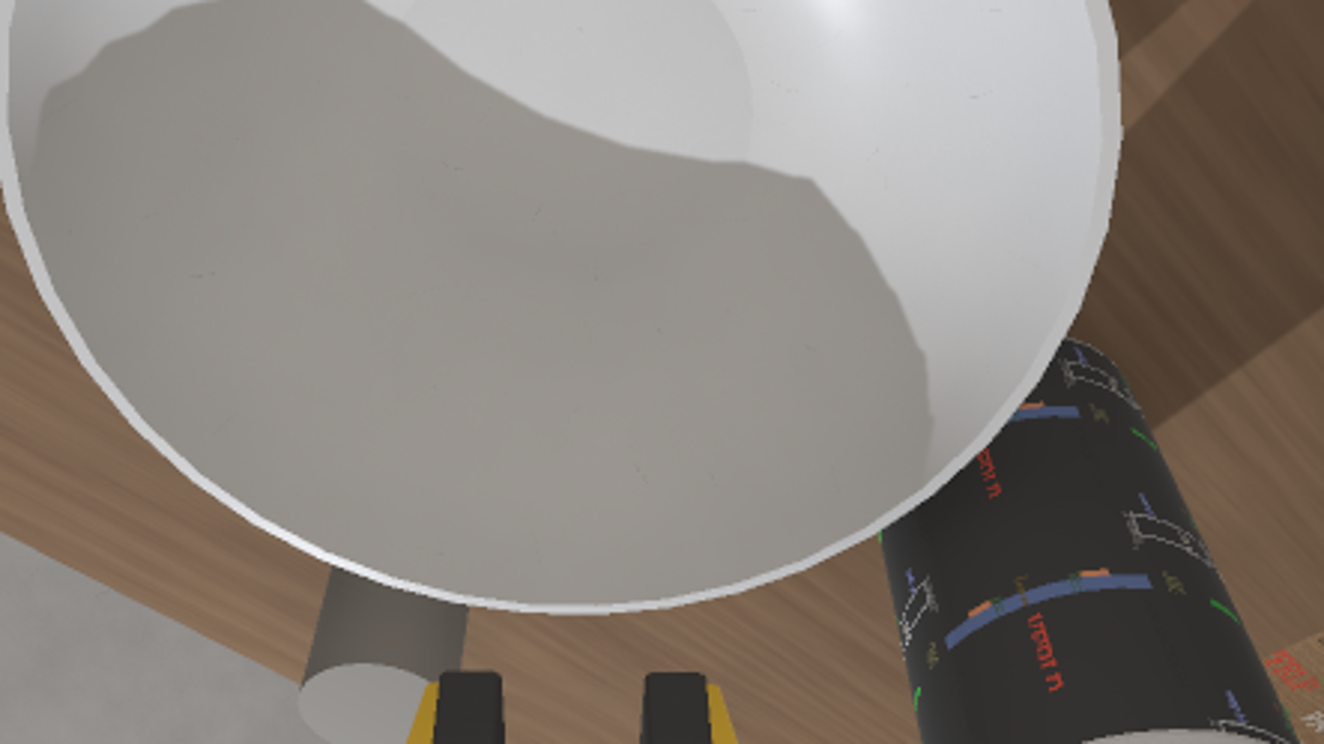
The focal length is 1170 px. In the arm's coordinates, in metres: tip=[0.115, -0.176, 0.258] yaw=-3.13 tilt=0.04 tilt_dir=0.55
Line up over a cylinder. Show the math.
Cylinder: at (375, 661)
Where the gripper would land: (604, 60)
Offset right in the picture ≈ -0.056 m
Offset up in the picture ≈ -0.143 m
Picture right, in the arm's axes = (cos(yaw), sin(yaw)) = (cos(-3.13), sin(-3.13)) = (-1.000, -0.012)
Picture up, in the arm's axes = (-sin(yaw), cos(yaw)) = (0.012, -1.000)
Move = offset right * picture right + offset up * picture up = -0.056 * (-1.000, -0.012) + (-0.143) * (0.012, -1.000) = (0.054, 0.144) m
Target = tip + move = (0.115, -0.176) + (0.054, 0.144) = (0.169, -0.032) m
Distance to move = sqrt(0.054^2 + 0.144^2) = 0.154 m
Lined up before the move (within 0.02 m)? 0.154 >= 0.02, so no
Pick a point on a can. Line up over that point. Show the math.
Can: at (1089, 676)
Where the gripper would land: (604, 60)
Offset right in the picture ≈ 0.089 m
Offset up in the picture ≈ -0.064 m
Picture right, in the arm's axes = (cos(yaw), sin(yaw)) = (cos(-3.13), sin(-3.13)) = (-1.000, -0.012)
Picture up, in the arm's axes = (-sin(yaw), cos(yaw)) = (0.012, -1.000)
Move = offset right * picture right + offset up * picture up = 0.089 * (-1.000, -0.012) + (-0.064) * (0.012, -1.000) = (-0.090, 0.063) m
Target = tip + move = (0.115, -0.176) + (-0.090, 0.063) = (0.025, -0.113) m
Distance to move = sqrt((-0.090)^2 + 0.063^2) = 0.110 m
Lined up before the move (within 0.02 m)? 0.110 >= 0.02, so no
